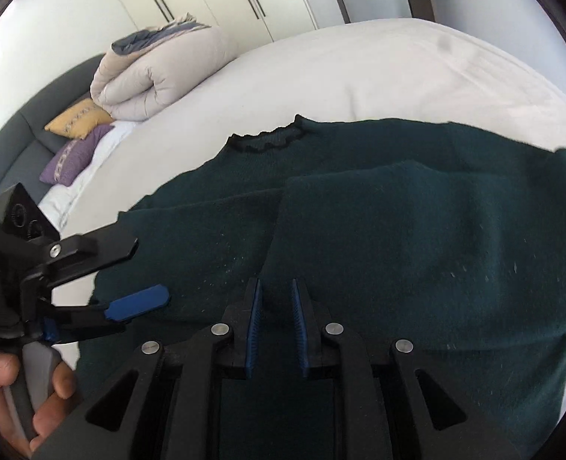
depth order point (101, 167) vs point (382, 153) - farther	point (101, 167)
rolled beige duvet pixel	(151, 74)
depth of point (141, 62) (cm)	66.8
